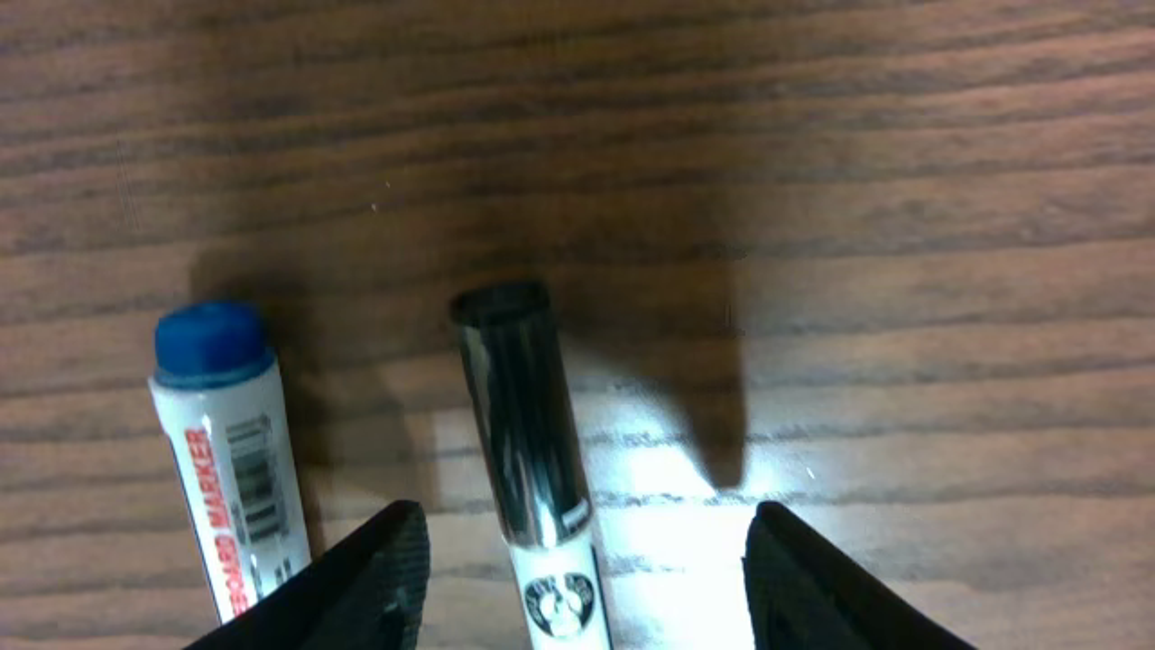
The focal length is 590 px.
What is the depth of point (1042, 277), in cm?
9.1
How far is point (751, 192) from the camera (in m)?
0.085
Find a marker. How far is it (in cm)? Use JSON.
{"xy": [502, 316], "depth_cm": 7.9}
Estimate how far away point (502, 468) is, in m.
0.085
